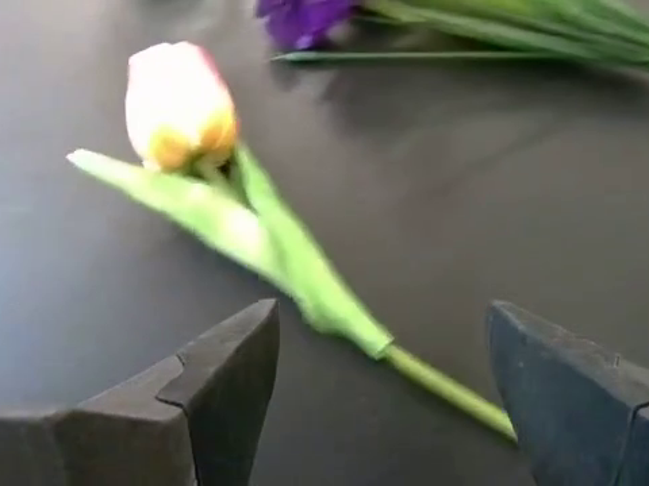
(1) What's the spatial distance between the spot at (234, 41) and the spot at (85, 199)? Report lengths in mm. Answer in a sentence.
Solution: They're about 97 mm apart.
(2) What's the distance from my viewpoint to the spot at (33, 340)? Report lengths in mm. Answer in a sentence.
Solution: I'd say 155 mm.
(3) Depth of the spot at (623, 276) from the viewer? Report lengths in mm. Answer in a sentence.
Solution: I'd say 139 mm.
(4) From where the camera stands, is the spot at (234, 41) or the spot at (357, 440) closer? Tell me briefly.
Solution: Looks like the spot at (357, 440).
